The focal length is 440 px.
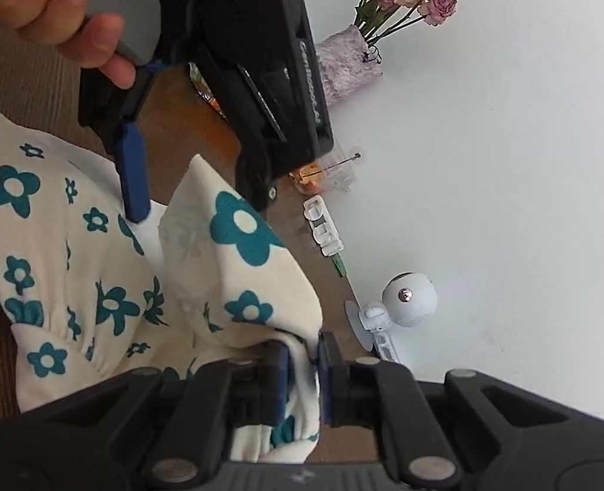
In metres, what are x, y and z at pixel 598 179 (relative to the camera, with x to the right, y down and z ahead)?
(0.518, -0.112, 0.637)

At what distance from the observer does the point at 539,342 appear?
61.0cm

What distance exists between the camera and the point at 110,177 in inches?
9.56

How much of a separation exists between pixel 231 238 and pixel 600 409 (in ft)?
2.23

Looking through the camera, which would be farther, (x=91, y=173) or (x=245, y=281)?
(x=91, y=173)

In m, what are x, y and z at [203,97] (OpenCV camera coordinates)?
(-0.123, -0.183, 0.519)

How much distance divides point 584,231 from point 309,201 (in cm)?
47.2

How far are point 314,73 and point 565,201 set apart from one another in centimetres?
65.7

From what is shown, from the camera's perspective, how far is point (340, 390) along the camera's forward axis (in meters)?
0.10

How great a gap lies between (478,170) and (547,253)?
0.20 m

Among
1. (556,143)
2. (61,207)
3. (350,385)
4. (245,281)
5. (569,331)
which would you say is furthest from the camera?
(556,143)

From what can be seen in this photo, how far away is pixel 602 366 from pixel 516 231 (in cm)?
27.0

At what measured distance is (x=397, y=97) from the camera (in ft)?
2.82

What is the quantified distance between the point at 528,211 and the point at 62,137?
0.69 m

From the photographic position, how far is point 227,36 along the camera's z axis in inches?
6.54

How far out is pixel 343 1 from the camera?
3.447ft

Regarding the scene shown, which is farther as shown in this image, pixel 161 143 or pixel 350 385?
pixel 161 143

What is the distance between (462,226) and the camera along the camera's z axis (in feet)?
2.38

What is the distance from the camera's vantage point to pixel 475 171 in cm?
74.3

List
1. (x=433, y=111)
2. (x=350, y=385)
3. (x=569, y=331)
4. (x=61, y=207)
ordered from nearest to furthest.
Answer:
(x=350, y=385), (x=61, y=207), (x=569, y=331), (x=433, y=111)

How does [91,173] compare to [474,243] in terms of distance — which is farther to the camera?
[474,243]

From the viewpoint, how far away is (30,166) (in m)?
0.18

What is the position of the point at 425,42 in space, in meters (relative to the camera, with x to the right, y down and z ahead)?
(0.273, -0.449, 0.876)
